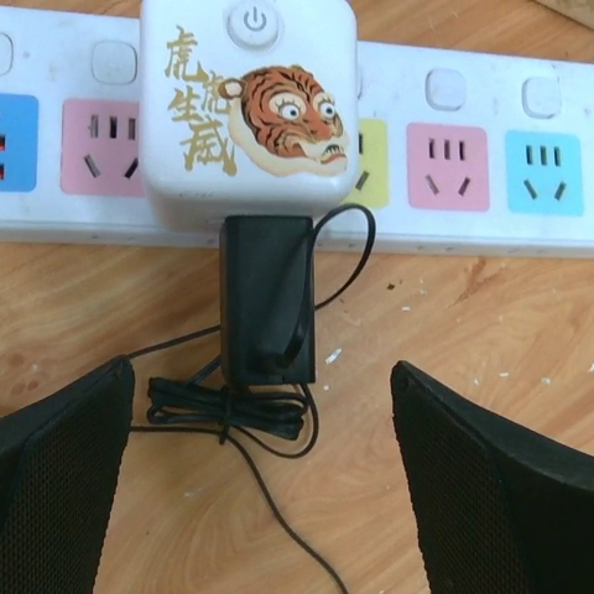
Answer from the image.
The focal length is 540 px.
Ranked by vertical place in the image, with rank 1 nearest the top edge, which of the tiger cube located at (246, 73) or the black plug located at (265, 241) has the higher-numbered rank?
The black plug

Viewed upside down, would the black plug located at (265, 241) look lower in the photo than the tiger cube located at (246, 73)?
No

